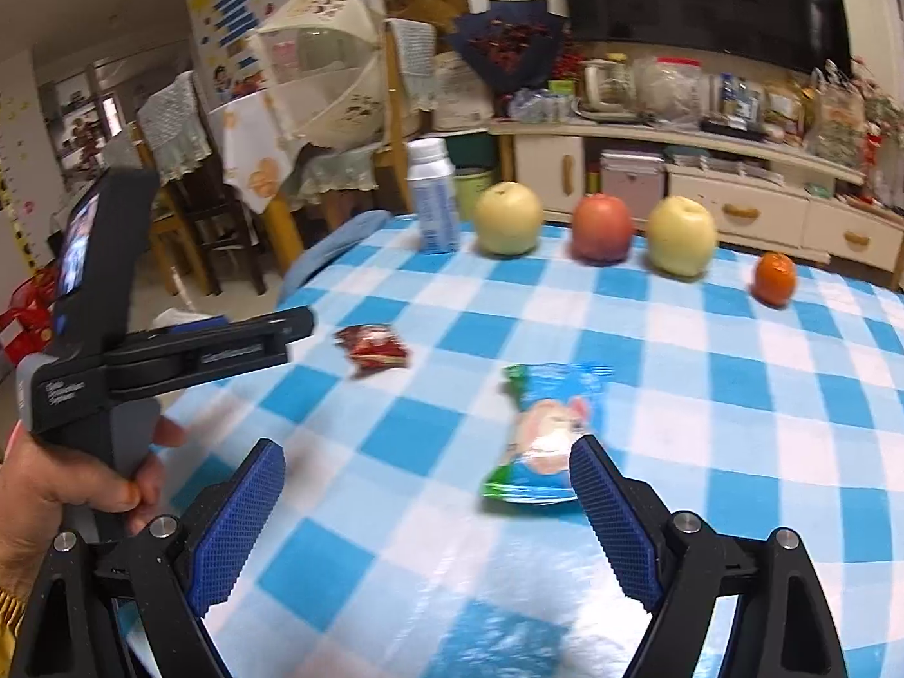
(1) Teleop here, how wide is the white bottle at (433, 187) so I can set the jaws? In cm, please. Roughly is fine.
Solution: 5 centimeters.
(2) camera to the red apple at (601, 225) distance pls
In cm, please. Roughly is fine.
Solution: 36 centimeters.
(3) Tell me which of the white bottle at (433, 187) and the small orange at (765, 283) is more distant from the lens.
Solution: The white bottle.
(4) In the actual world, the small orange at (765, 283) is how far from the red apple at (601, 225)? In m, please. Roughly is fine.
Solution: 0.18 meters.
